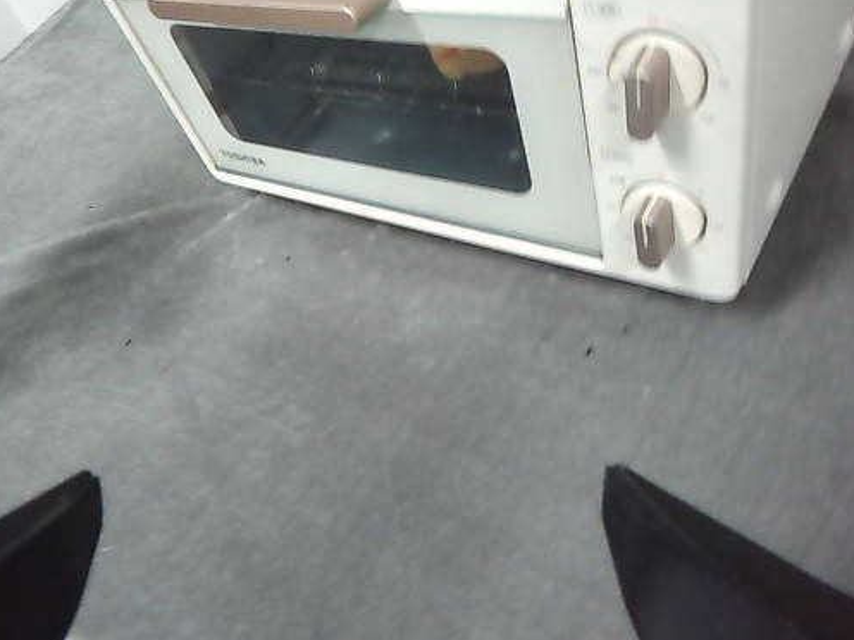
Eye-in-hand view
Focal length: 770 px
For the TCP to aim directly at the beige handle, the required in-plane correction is 4cm left and 7cm up.
